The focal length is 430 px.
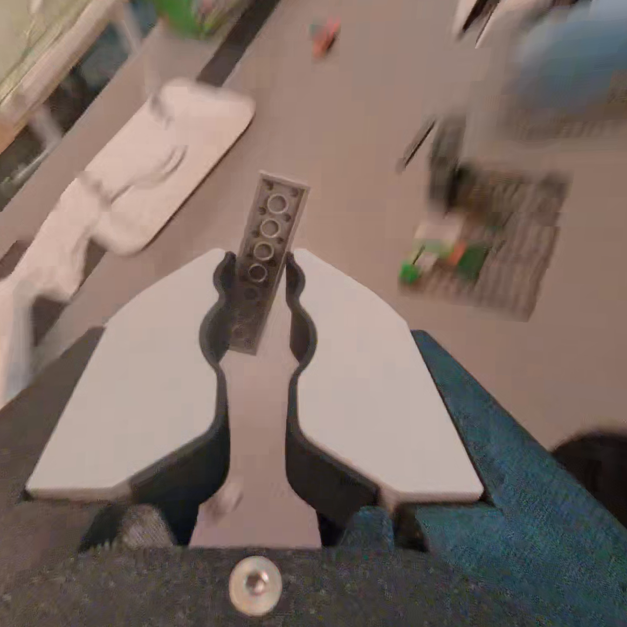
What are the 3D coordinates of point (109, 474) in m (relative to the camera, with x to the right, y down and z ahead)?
(-0.031, 0.024, 0.063)

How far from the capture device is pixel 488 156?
0.408m

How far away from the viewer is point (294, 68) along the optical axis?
1.672 feet

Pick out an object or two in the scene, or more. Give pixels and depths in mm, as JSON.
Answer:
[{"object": "long grey plate", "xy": [269, 233], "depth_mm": 131}]

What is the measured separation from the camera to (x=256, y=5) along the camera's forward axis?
0.583m

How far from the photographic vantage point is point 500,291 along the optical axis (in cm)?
35.2

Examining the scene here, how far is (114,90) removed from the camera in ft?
1.881

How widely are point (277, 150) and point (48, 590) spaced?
0.465 meters

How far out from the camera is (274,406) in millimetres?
349

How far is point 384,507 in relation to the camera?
0.066 metres

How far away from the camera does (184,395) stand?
0.076 m

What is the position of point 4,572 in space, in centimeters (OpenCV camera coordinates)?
(-3.8, 3.1, 5.1)
